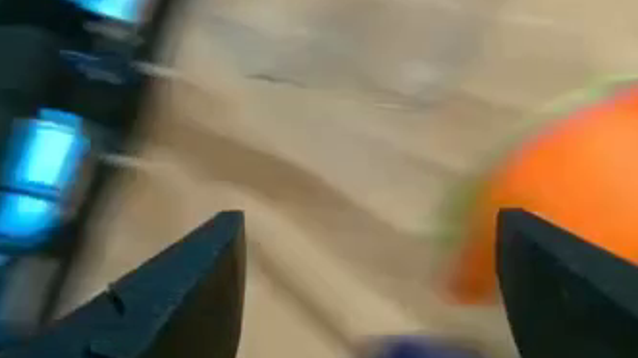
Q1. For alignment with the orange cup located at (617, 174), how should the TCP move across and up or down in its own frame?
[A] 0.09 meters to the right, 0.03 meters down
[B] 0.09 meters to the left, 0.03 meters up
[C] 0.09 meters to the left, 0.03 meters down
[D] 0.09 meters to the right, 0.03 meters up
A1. [A]

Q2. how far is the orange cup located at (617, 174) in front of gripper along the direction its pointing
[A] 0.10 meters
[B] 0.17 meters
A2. [A]

